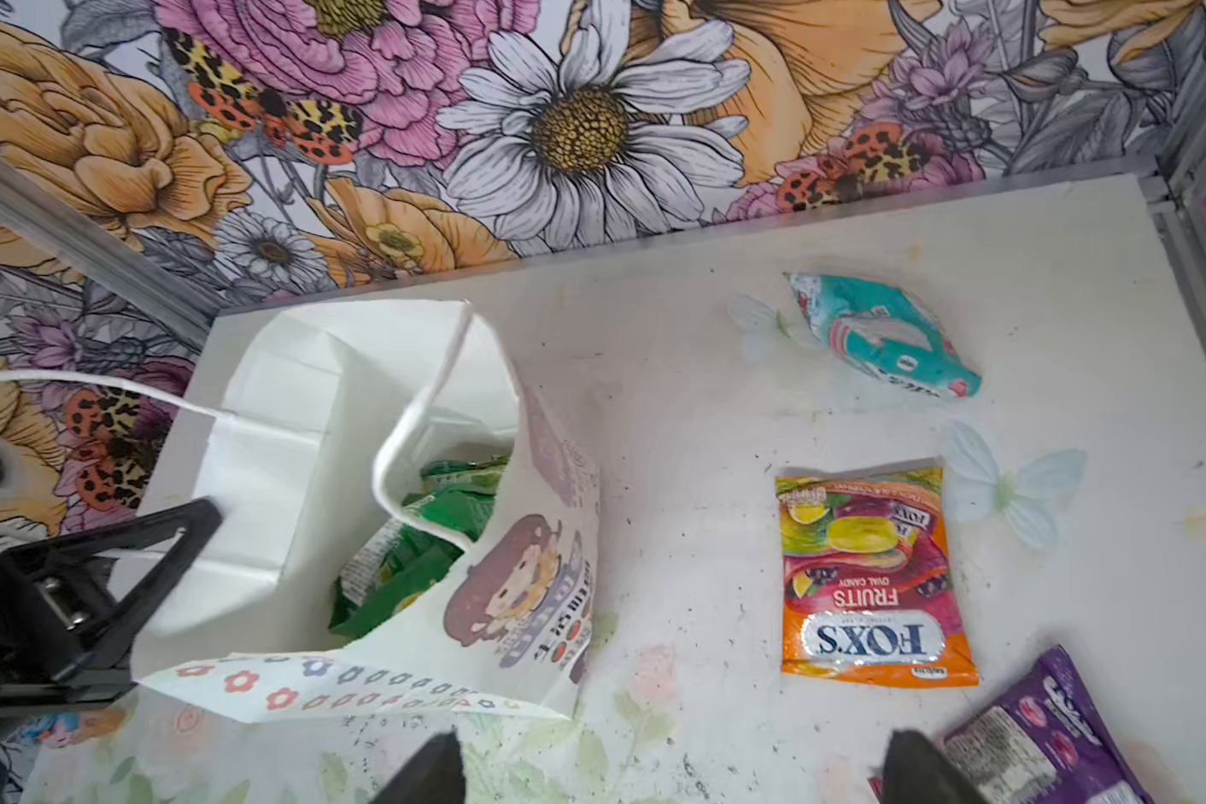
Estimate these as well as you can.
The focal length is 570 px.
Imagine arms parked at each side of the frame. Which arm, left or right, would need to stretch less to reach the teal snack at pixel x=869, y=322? right
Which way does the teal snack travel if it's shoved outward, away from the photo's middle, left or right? right
